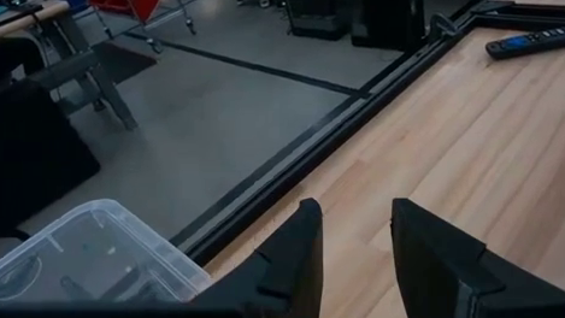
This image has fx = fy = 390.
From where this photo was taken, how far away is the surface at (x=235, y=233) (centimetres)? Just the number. 45.7
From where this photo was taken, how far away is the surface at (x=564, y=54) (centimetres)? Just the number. 55.3
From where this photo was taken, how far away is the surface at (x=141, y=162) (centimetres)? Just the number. 233.7
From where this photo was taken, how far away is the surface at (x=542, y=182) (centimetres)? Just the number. 39.1
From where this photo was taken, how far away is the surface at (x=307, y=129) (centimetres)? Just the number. 211.5
